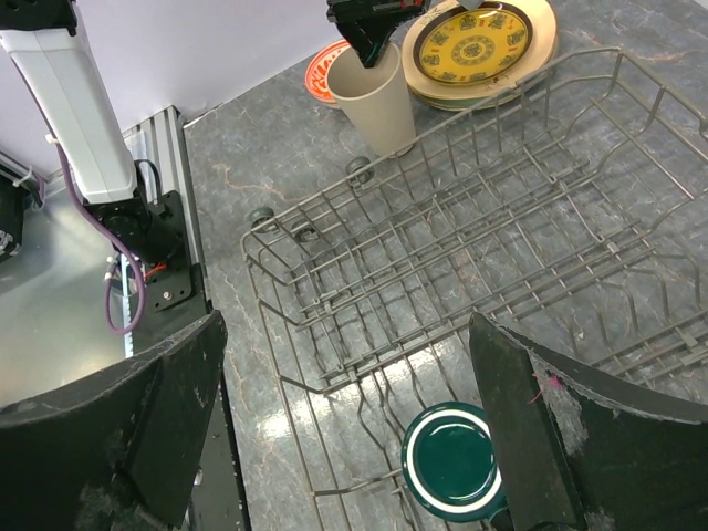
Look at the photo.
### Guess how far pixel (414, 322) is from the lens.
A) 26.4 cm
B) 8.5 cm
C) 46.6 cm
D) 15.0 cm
C) 46.6 cm

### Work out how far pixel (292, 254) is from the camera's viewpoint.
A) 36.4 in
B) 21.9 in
B) 21.9 in

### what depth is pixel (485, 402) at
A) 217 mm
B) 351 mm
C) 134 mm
C) 134 mm

